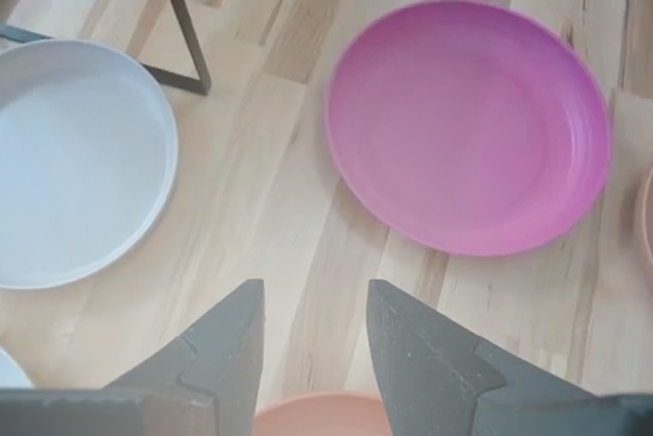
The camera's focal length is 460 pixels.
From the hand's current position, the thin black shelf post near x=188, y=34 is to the left.
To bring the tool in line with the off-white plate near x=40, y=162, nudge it left.
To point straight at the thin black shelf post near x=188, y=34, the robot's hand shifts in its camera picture up.
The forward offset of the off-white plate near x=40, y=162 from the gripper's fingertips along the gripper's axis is 9.1 inches.
